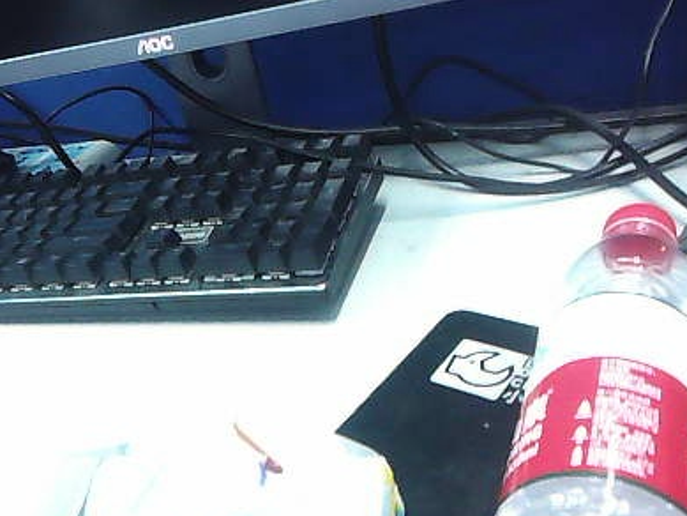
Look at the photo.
What depth would a depth sensor at the camera report for the tissue dispenser near <317, 509>?
(a) 16.4 inches
(b) 9.6 inches
(c) 5.6 inches
(d) 3.2 inches
(b)

What depth would a depth sensor at the camera report for the spot at pixel <292, 216>?
(a) 33.8 inches
(b) 66.0 inches
(c) 8.9 inches
(d) 17.3 inches
(d)

What depth would a depth sensor at the camera report for the black mat near <458, 403>?
(a) 13.9 inches
(b) 9.0 inches
(a)

What depth would a depth sensor at the camera report for the spot at pixel <302, 285>?
(a) 16.3 inches
(b) 77.3 inches
(c) 35.5 inches
(d) 168.3 inches
(a)

What depth would a depth sensor at the camera report for the spot at pixel <507, 89>?
(a) 10.0 inches
(b) 6.7 inches
(c) 14.9 inches
(d) 22.3 inches
(d)

What depth would a depth sensor at the camera report for the spot at pixel <55, 136>?
(a) 16.5 inches
(b) 27.1 inches
(c) 10.0 inches
(d) 44.5 inches
(b)

Which has the lower depth value, the spot at pixel <309, 82> or the spot at pixel <509, 439>?
(a) the spot at pixel <309, 82>
(b) the spot at pixel <509, 439>
(b)

What's the range from the camera to the spot at pixel <548, 16>?
(a) 13.6 inches
(b) 21.0 inches
(b)

